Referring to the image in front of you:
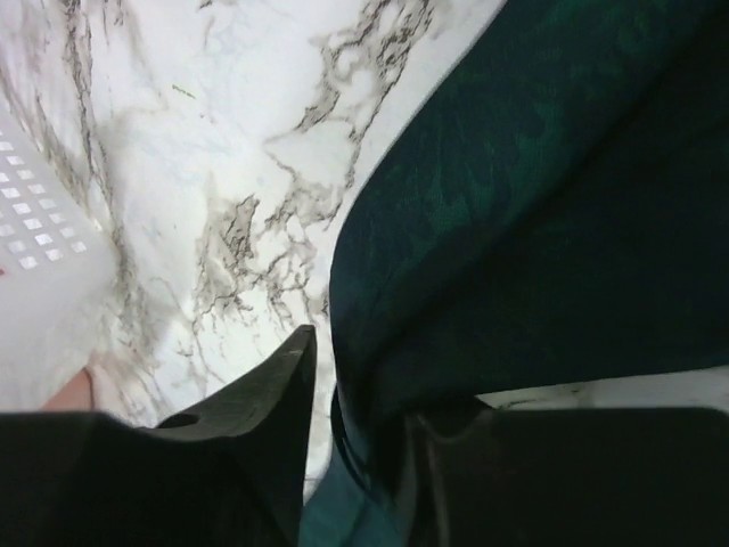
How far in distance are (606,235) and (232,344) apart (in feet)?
0.659

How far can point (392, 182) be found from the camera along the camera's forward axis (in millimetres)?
119

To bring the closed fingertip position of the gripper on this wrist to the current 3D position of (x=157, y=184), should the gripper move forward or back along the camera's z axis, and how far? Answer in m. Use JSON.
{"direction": "forward", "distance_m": 0.064}

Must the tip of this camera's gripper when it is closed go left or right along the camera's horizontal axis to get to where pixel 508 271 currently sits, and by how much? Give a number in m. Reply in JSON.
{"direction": "right", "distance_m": 0.039}

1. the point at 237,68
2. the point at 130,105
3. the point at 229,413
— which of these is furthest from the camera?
the point at 130,105

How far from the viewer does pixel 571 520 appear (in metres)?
0.029

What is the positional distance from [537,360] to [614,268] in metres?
0.027

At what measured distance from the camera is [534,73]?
0.087 meters

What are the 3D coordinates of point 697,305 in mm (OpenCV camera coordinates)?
(68, 6, 91)

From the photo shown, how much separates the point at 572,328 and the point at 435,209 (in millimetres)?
42

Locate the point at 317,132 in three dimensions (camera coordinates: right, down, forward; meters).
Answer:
(-0.015, -0.044, 0.136)

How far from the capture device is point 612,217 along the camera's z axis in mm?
94

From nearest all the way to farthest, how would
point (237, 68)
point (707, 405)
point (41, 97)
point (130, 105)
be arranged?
1. point (707, 405)
2. point (237, 68)
3. point (130, 105)
4. point (41, 97)

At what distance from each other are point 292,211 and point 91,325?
0.333 metres

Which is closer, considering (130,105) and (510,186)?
(510,186)

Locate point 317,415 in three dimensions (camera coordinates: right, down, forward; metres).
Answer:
(-0.025, 0.070, 0.224)

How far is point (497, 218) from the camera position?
10.0cm

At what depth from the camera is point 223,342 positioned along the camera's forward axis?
25.2cm

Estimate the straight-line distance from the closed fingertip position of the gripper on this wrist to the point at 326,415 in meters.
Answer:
0.087

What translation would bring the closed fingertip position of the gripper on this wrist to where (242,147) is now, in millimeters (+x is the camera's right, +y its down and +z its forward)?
(-39, -66, 13)

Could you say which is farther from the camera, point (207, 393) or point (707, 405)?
point (207, 393)

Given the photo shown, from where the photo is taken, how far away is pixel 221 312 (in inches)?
9.29

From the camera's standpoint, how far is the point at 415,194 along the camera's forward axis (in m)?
0.112

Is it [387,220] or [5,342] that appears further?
[5,342]

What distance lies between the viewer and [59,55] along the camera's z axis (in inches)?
8.40

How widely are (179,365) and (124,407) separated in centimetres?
25.5

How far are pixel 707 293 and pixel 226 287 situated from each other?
0.189 metres
